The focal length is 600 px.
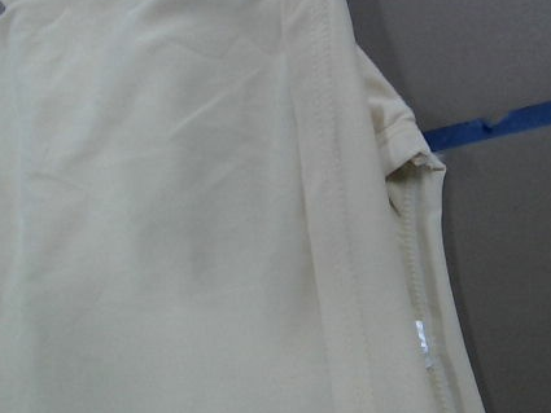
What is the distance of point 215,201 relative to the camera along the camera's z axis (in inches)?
11.60

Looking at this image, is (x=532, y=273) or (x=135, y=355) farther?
(x=135, y=355)

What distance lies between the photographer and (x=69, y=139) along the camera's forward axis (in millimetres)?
332

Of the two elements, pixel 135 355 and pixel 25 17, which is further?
pixel 25 17

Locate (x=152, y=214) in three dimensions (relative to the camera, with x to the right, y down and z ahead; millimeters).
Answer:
(-62, 4, 308)

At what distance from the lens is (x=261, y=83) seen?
285 millimetres

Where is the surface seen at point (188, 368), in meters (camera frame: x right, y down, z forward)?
(-0.042, 0.078, 0.297)

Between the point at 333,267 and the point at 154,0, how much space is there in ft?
0.53

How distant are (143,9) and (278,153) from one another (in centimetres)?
10.5

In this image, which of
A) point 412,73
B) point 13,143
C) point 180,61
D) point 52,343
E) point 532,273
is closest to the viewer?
point 532,273

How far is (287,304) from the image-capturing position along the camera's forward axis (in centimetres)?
27.9

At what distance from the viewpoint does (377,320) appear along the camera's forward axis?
9.73 inches

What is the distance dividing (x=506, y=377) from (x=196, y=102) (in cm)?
18.6

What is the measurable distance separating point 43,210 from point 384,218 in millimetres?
192

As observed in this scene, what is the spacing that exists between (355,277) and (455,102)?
0.09 meters

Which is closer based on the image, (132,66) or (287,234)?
(287,234)

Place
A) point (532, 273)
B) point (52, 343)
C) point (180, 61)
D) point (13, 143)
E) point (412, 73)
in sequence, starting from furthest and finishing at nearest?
point (13, 143)
point (52, 343)
point (180, 61)
point (412, 73)
point (532, 273)

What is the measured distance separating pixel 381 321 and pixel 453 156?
7.8cm

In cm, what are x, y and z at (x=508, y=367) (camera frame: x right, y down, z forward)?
(9.5, 6.5, 24.3)

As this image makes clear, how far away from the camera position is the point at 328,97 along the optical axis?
0.862 ft

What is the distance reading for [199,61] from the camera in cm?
29.4

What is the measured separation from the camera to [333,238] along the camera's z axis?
259mm

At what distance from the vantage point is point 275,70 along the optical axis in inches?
11.12
